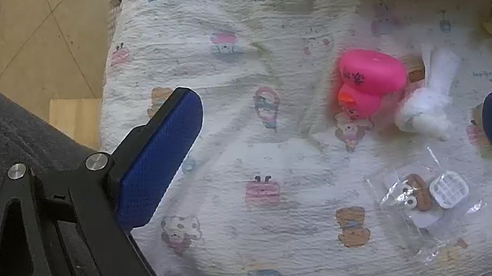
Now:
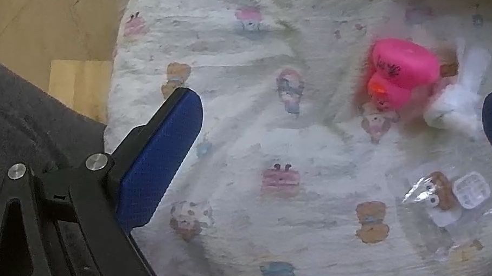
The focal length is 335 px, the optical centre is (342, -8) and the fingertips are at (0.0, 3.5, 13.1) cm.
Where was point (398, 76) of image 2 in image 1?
[363, 84]
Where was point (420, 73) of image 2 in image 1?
[386, 80]
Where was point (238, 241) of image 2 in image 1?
[227, 251]
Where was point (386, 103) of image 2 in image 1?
[355, 111]
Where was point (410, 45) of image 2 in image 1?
[377, 54]
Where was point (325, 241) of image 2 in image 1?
[309, 247]
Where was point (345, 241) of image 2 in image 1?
[328, 246]
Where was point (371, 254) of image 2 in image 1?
[354, 257]
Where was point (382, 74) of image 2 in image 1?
[350, 84]
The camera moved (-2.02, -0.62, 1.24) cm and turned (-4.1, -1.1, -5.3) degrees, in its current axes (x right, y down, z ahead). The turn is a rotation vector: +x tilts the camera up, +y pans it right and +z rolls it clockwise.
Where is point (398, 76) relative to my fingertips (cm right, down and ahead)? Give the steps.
Match in image 1: (363, 84)
Lens distortion: small
Corrected for the turn = (363, 84) rotated by (4.1, 1.1, 5.3) degrees = (362, 61)
Disparity in x = 362 - 398 = -36 px
Pixels from centre = 362 - 342 = 20 px
Depth = (focal length × move right - pixels from centre × move ahead) / disparity = (335 × (-2.02) - 20 × 1.24) / (-36) = (-676.7 - 24.8) / (-36) = -701.5 / (-36) = 19.5 cm
Right of the camera ≈ 3.4 cm
Down from the camera ≈ 5.1 cm
Offset = (right, down, depth) - fingertips = (3.4, 5.1, 19.5) - (0.0, 3.5, 13.1) = (3.4, 1.6, 6.4) cm
Would closing now pinch that exact spot? no
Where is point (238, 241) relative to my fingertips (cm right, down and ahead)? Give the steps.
Match in image 1: (227, 251)
Lens distortion: too large to triangulate
Depth ≈ 14.6 cm
Right of the camera ≈ -5.9 cm
Down from the camera ≈ 14.4 cm
Offset = (right, down, depth) - fingertips = (-5.9, 14.4, 14.6) - (0.0, 3.5, 13.1) = (-5.9, 10.9, 1.5) cm
Would closing now pinch that exact spot? no
